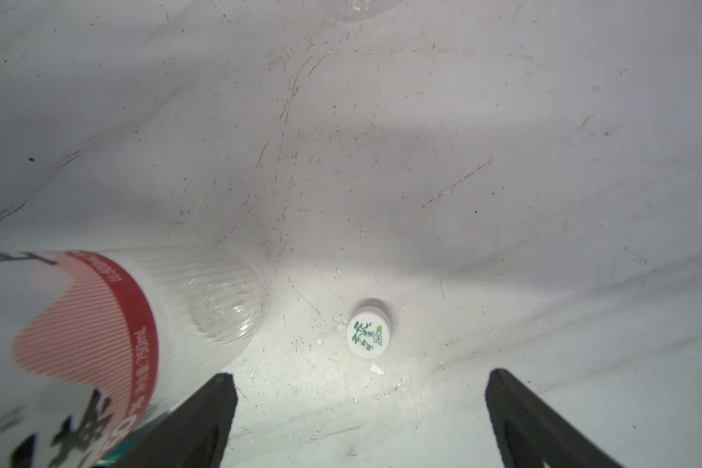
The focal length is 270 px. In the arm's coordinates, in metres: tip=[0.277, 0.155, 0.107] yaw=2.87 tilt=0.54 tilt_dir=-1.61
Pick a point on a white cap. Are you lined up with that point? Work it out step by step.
White cap: at (369, 335)
Spot straight below the gripper: (376, 324)
Error right in the image ≈ -0.004 m
Error up in the image ≈ -0.007 m
Image right, in the arm's axes = (cos(yaw), sin(yaw)) = (cos(2.87), sin(2.87)) = (-0.963, 0.268)
Image up, in the arm's axes = (-sin(yaw), cos(yaw)) = (-0.268, -0.963)
Move = error right · image right + error up · image up = -0.004 · (-0.963, 0.268) + (-0.007) · (-0.268, -0.963) = (0.006, 0.006) m
New position = tip + move = (0.277, 0.155) + (0.006, 0.006) = (0.283, 0.161) m
Length of the move = √(0.006² + 0.006²) = 0.008 m
Lined up (within 0.02 m)? 0.008 < 0.02, so yes
